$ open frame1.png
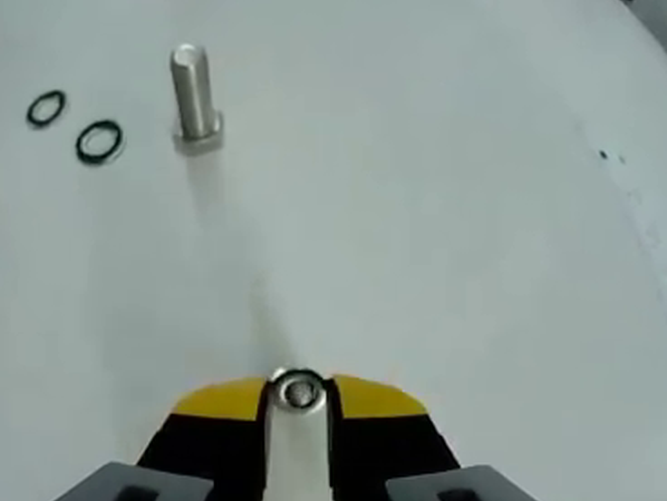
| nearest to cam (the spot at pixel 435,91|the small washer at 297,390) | small washer at 297,390 |
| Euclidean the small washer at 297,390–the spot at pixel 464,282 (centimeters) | 12.9 |
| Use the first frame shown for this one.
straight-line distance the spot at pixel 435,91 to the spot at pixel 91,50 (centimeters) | 28.0 |
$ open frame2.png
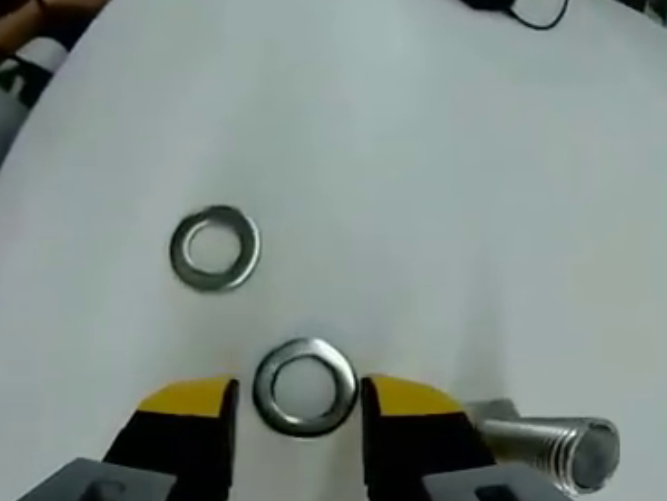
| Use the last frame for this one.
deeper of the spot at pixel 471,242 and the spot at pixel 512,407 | spot at pixel 471,242 |
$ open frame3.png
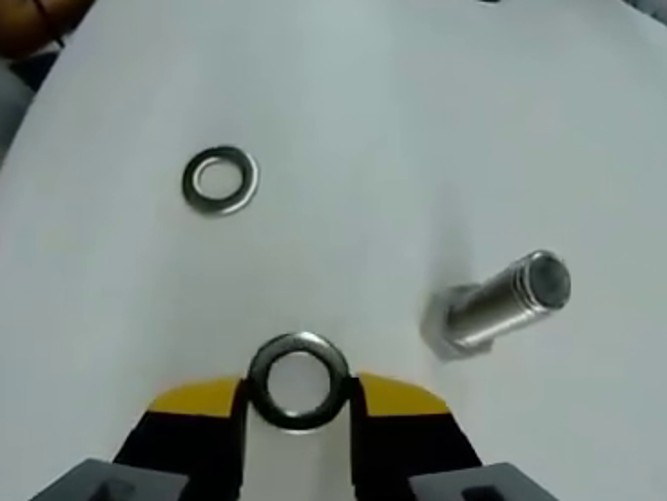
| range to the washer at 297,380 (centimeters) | 14.4 |
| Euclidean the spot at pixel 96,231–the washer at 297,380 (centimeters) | 11.4 |
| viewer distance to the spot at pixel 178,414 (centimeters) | 7.9 |
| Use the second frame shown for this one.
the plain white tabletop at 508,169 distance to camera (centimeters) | 16.9 |
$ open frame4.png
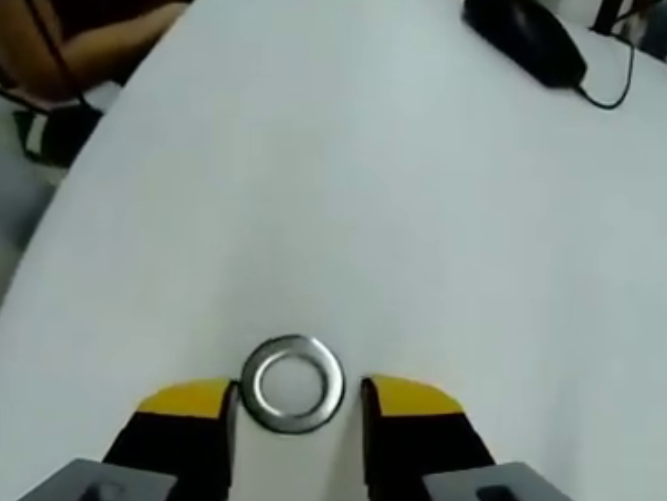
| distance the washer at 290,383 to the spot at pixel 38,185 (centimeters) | 18.0 |
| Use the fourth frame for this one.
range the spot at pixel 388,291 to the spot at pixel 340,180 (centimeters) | 5.6 |
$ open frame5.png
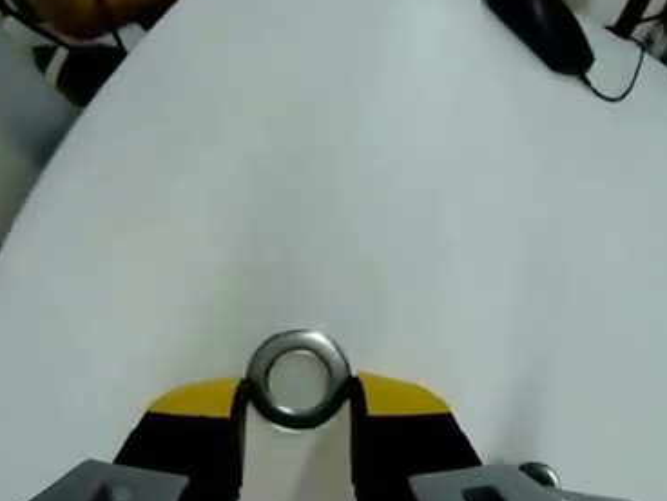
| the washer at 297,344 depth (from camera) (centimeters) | 13.3 |
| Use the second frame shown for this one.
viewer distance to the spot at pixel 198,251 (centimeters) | 14.4 |
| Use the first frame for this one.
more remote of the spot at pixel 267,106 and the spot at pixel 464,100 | spot at pixel 464,100 |
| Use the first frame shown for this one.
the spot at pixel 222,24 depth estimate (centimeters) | 26.3 |
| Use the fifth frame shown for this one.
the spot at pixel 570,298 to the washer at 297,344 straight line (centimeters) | 12.6 |
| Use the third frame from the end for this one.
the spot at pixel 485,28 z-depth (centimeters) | 23.8 |
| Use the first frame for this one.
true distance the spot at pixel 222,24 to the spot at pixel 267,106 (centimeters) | 10.1 |
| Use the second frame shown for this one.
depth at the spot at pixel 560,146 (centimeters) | 17.8 |
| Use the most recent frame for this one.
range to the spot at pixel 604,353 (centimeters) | 14.6 |
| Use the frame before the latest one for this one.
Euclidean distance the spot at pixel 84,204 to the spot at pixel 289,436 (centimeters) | 14.5 |
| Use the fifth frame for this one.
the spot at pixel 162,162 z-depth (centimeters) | 16.4 |
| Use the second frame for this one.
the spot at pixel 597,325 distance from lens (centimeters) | 14.2 |
